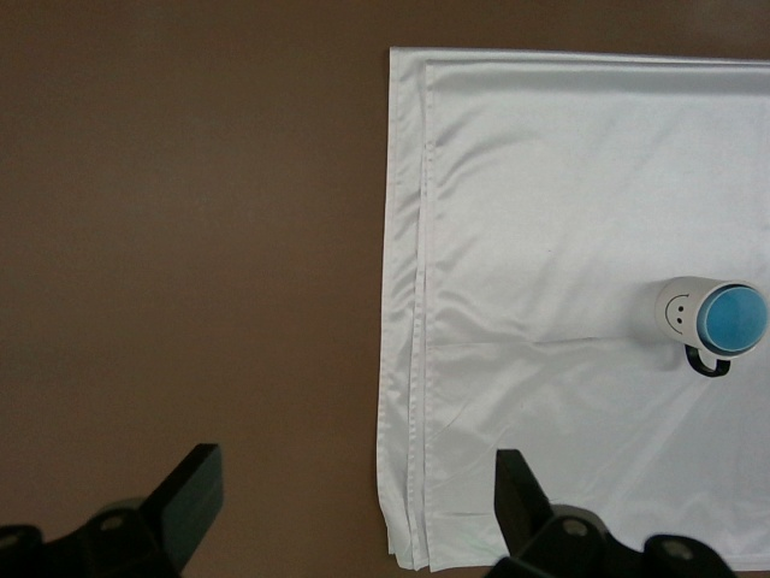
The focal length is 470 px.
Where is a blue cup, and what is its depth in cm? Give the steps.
Position in the image: (734, 313)
Edges: (732, 285), (732, 355)
Apparent span = 355 - 285 = 70 px
Actual span ≈ 8.2 cm
Distance from the camera = focal length × actual span / apparent span = 470 × 8.2 / 70 = 55.1 cm
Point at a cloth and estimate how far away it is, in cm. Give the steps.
Position in the image: (560, 183)
Edges: (573, 54), (573, 505)
Apparent span = 505 - 54 = 451 px
Actual span ≈ 60.2 cm
Distance from the camera = focal length × actual span / apparent span = 470 × 60.2 / 451 = 62.7 cm
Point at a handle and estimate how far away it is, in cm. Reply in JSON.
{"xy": [723, 364], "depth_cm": 57.2}
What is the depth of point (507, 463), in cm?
13.9
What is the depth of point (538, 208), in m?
0.598
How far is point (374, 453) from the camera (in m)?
0.637
